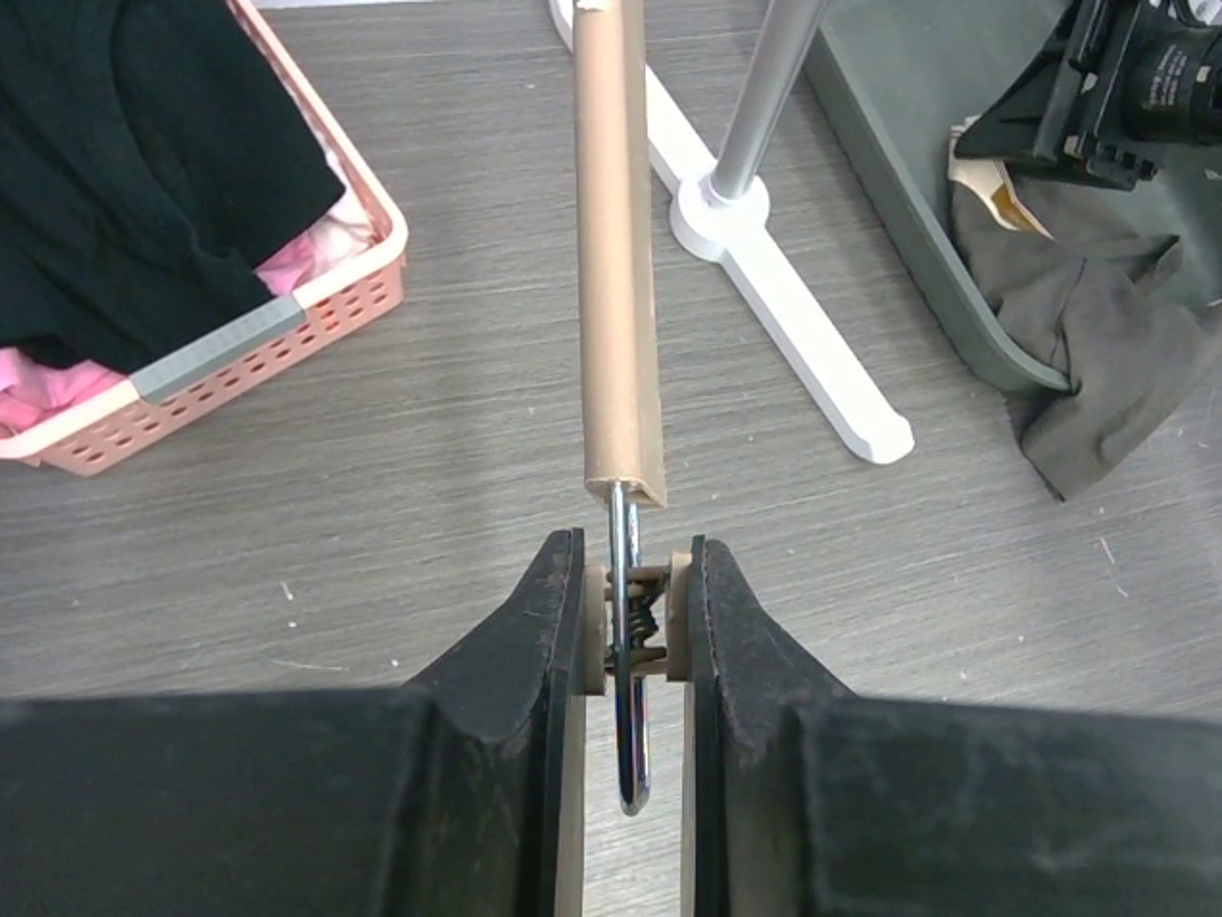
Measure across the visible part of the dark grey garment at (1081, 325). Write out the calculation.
Real span ≈ 19.7 cm
Opposite edges: (955, 183), (1165, 420)
Span in pixels = √((1165 - 955)² + (420 - 183)²) = 317 px
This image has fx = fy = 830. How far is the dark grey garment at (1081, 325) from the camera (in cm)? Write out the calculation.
Distance from the camera = focal length × real span / span in pixels = 830 × 19.7 / 317 = 51.6 cm
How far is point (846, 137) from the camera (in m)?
0.54
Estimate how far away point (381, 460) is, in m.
0.46
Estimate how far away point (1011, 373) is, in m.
0.49
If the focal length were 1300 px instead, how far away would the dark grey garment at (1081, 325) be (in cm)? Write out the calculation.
Distance from the camera = focal length × real span / span in pixels = 1300 × 19.7 / 317 = 80.8 cm
